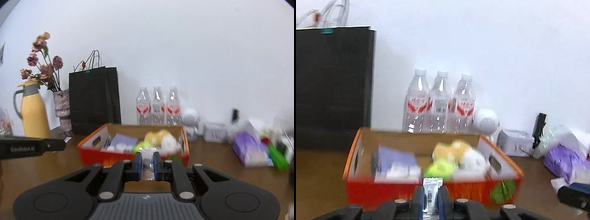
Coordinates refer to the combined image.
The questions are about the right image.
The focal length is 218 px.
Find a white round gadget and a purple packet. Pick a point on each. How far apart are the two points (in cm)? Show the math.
White round gadget: pixel (486, 120), depth ≈ 62.6 cm
Purple packet: pixel (394, 160), depth ≈ 50.4 cm
Difference in the image plane ≈ 27.1 cm
Depth difference = 62.6 - 50.4 = 12.2 cm
Total distance = sqrt(difference in the image plane^2 + depth difference^2) = sqrt(27.1^2 + 12.2^2) = 29.7 cm
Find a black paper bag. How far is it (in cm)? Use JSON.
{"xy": [327, 89], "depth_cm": 49.3}
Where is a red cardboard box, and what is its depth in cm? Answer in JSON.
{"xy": [386, 194], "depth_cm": 34.4}
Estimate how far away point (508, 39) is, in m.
0.607
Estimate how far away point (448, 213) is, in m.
0.099
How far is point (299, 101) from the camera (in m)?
0.493
